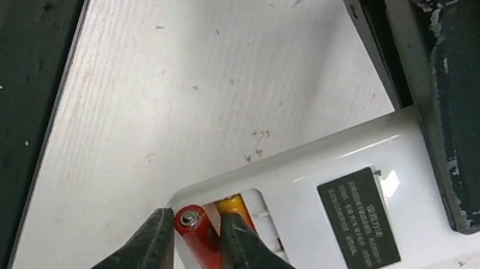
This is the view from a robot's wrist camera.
To line the gripper up with the red battery @ <192, 222>, it needs to move 0.001 metres left.
I need to move sideways to line up with the black label, and the move is 0.048 metres right.
